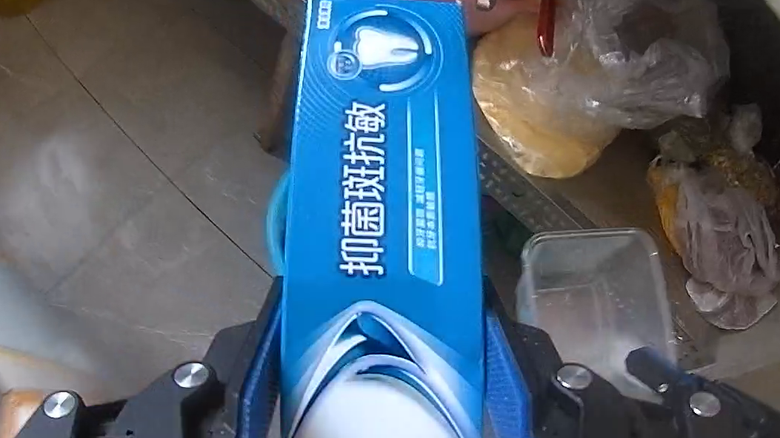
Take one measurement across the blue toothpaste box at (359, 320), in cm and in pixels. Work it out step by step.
Physical span ≈ 4.4 cm
Edge pixels: (282, 320), (482, 320)
Apparent span = 482 − 282 = 200 px
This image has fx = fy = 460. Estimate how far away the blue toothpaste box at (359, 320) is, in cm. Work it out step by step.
Distance from the camera = focal length × physical span ÷ apparent span = 460 × 4.4 ÷ 200 = 10.1 cm
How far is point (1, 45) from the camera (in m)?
0.675
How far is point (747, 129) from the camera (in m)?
0.472
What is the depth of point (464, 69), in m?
0.118
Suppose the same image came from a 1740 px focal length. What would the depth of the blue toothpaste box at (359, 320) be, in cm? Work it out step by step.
Distance from the camera = focal length × physical span ÷ apparent span = 1740 × 4.4 ÷ 200 = 38.3 cm
